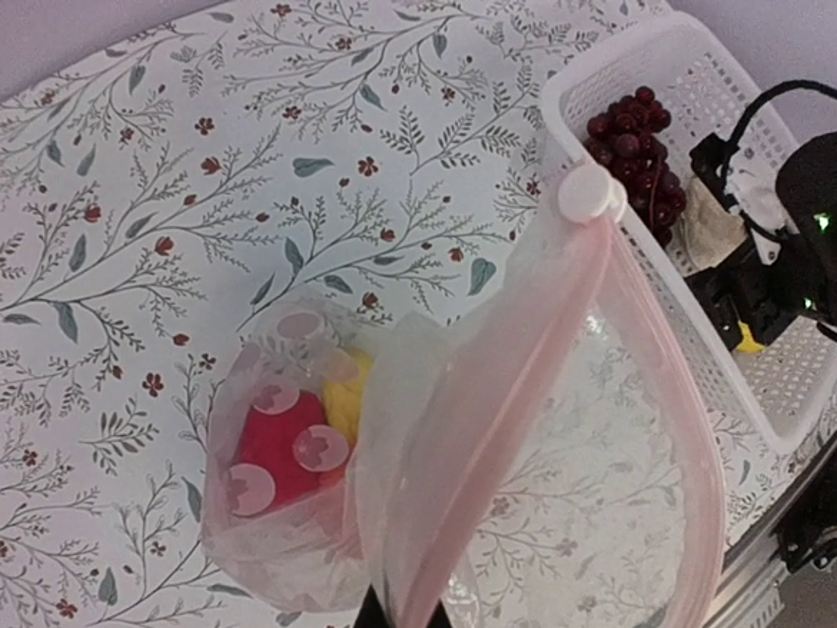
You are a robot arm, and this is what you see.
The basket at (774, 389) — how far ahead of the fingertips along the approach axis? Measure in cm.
23.3 cm

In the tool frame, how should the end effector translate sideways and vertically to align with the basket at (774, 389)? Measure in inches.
13.2 in to the right, 4.1 in down

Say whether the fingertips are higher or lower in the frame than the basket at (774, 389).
lower

